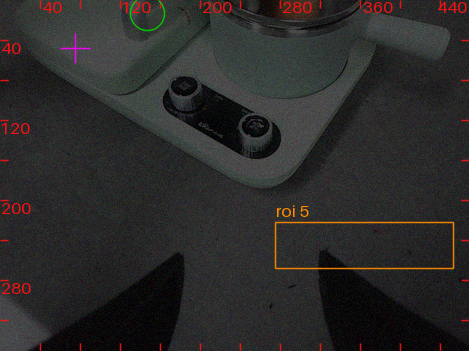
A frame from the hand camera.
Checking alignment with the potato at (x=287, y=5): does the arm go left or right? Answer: Right.
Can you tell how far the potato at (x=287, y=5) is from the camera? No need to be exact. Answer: Around 33 centimetres.
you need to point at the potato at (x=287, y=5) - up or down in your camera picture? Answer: Up.
